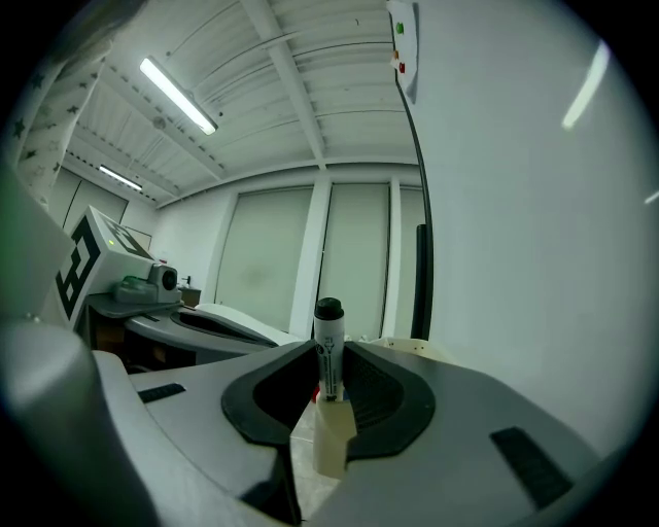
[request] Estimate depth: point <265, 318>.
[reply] 182 cm
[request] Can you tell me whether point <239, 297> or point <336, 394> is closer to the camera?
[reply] point <336, 394>
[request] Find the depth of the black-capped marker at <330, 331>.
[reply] 8 cm
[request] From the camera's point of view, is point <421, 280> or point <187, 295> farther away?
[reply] point <187, 295>
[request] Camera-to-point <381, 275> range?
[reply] 165 cm
